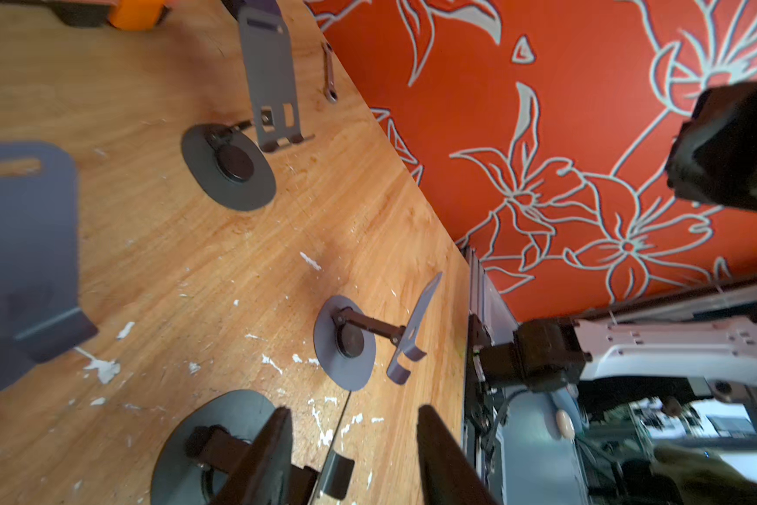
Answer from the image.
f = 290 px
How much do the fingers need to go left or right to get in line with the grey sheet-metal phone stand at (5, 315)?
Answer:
left: 12.2 cm
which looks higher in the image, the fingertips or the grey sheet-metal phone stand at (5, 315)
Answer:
the grey sheet-metal phone stand at (5, 315)
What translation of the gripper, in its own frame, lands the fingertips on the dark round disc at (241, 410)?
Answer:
left: 7.5 cm, then down: 9.0 cm, then forward: 7.0 cm
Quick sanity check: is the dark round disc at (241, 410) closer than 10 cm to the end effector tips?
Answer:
no
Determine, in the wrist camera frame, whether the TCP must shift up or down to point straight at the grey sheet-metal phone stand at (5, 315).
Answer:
up
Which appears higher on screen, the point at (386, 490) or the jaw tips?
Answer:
the jaw tips
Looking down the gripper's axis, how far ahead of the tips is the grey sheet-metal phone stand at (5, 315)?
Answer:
about 2.1 cm
